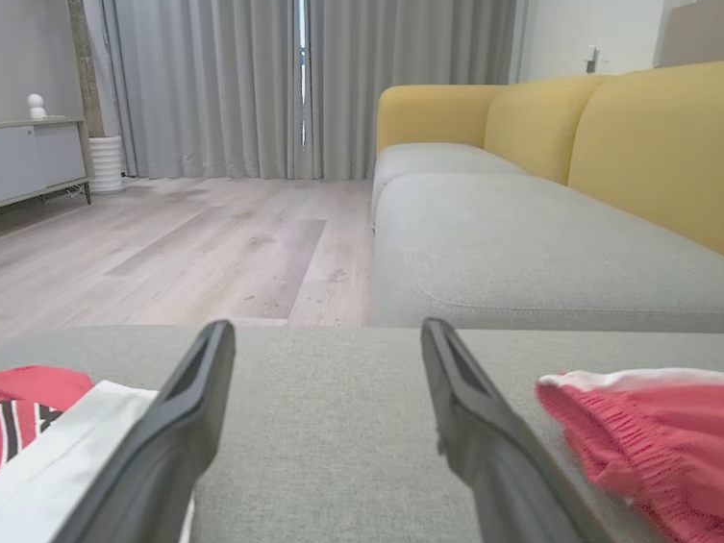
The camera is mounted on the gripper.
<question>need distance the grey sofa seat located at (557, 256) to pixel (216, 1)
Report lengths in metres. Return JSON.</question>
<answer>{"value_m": 3.54}</answer>
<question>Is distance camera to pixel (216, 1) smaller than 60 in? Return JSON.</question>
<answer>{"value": false}</answer>
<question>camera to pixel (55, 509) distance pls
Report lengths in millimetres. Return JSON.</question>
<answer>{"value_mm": 176}</answer>
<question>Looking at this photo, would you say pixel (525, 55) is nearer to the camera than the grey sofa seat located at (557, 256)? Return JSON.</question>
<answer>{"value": false}</answer>
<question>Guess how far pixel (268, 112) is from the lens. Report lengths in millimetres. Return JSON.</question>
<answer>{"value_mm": 3617}</answer>
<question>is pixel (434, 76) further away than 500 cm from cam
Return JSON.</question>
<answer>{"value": false}</answer>
